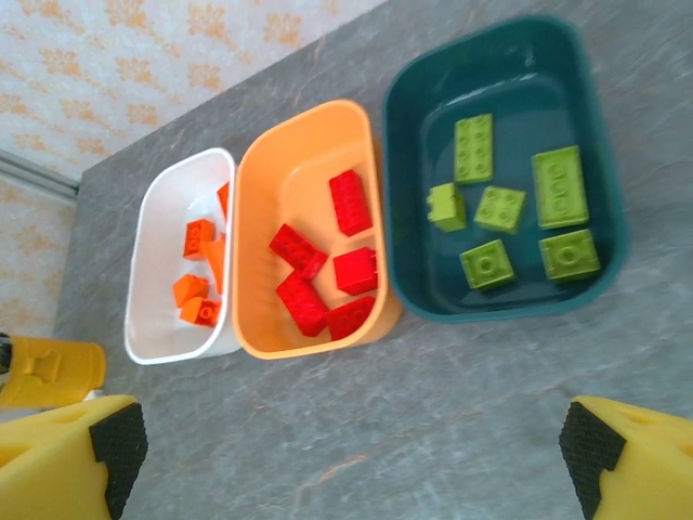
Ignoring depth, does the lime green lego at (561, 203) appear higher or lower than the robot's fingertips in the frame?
The lime green lego at (561, 203) is higher in the frame.
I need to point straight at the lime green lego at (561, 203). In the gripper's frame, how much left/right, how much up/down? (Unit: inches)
The gripper should go 6.6 inches right and 1.4 inches down.
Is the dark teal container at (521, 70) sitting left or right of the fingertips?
Right, judging by the image.
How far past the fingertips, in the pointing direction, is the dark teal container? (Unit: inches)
The dark teal container is 13.7 inches ahead.
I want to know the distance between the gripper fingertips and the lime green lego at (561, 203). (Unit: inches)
Around 11.9 inches, I'd say.
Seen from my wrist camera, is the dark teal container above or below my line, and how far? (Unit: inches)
Looks like 2.2 inches up.
